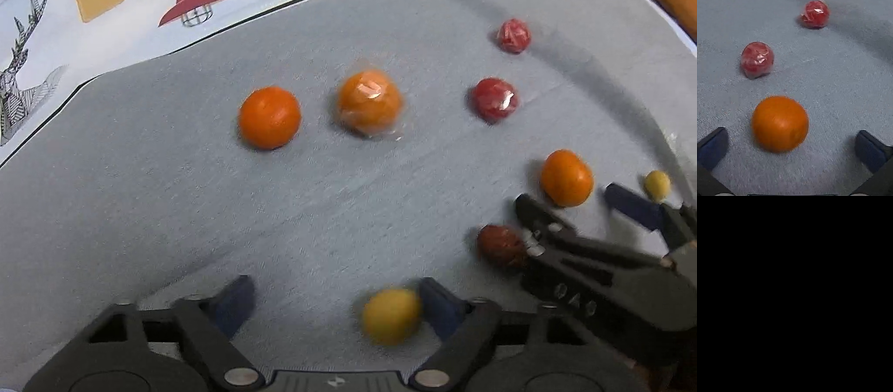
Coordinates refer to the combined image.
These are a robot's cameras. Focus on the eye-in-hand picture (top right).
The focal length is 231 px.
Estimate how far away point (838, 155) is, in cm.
14.2
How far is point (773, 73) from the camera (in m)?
0.198
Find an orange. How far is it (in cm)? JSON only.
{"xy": [779, 123], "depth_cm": 12.6}
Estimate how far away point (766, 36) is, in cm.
23.8
